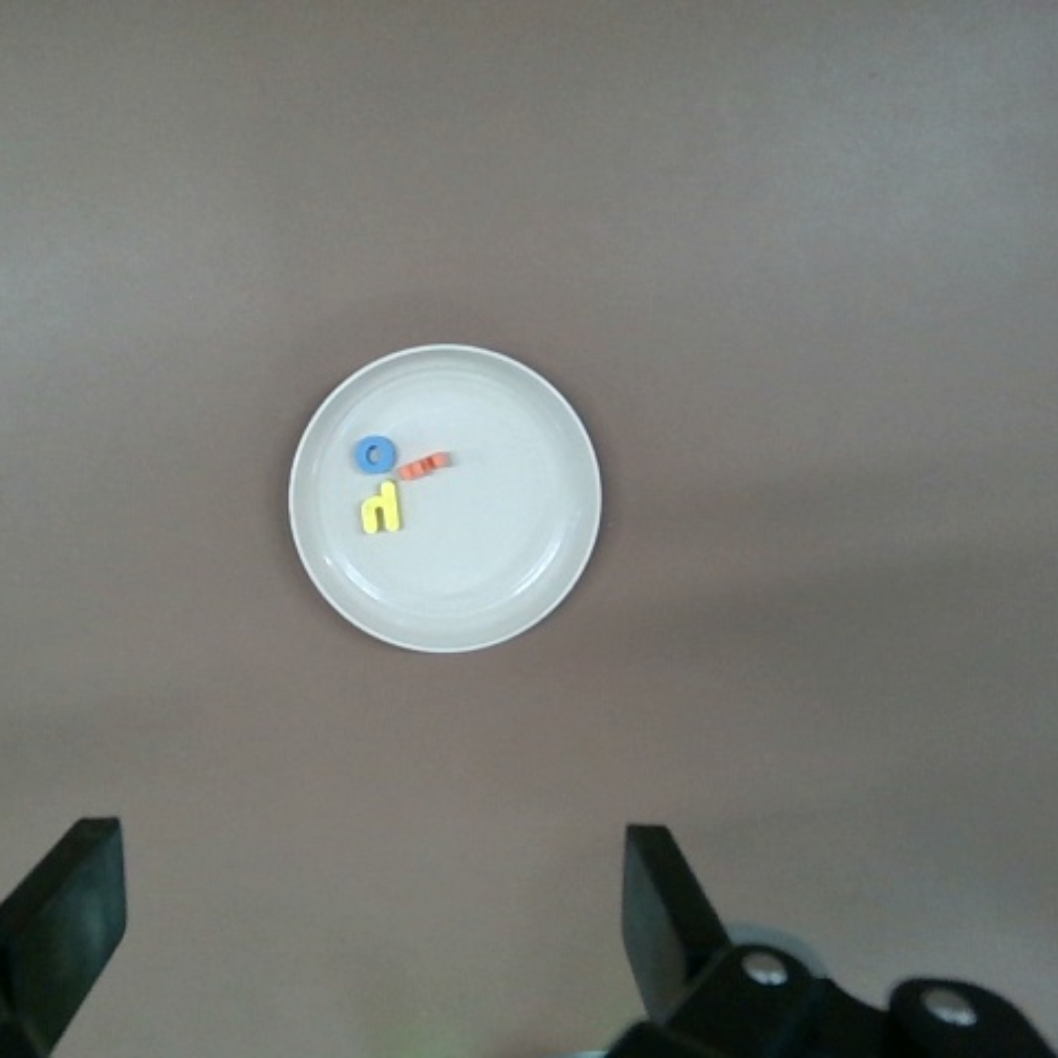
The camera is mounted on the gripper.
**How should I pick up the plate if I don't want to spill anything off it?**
Hold it by the rim and keep it level so that nothing slides off.

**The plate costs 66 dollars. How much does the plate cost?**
The plate costs 66 dollars.

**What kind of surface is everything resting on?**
Everything is on a plain, smooth, brownish-grey surface.

**Determine the physical width of the beige plate at (x=499, y=530).**
0.20 m

**What's the camera's distance to the beige plate at (x=499, y=530)?**
0.57 m

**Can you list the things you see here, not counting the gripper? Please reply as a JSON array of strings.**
["round white plate", "blue ring-shaped letter piece", "yellow letter-shaped piece", "small orange piece"]

